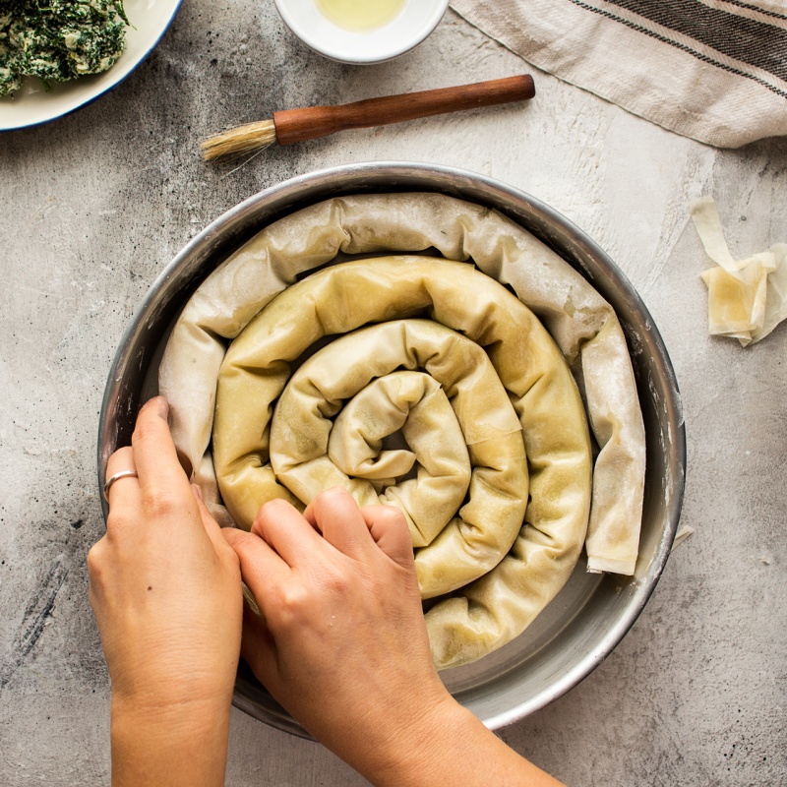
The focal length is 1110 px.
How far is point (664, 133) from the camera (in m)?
0.642
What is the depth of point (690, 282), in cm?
64.2
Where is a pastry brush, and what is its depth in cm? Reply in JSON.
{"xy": [363, 116], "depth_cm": 61.9}
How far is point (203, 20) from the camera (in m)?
0.628
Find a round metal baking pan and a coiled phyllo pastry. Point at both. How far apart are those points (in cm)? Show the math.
Round metal baking pan: pixel (582, 595), depth ≈ 63.0 cm
Coiled phyllo pastry: pixel (419, 398), depth ≈ 61.0 cm
Gap across the image ≈ 14.6 cm
Depth gap = 63.0 - 61.0 = 2.0 cm
Distance = √(gap across the image² + depth gap²) = √(14.6² + 2.0²) = 14.7 cm
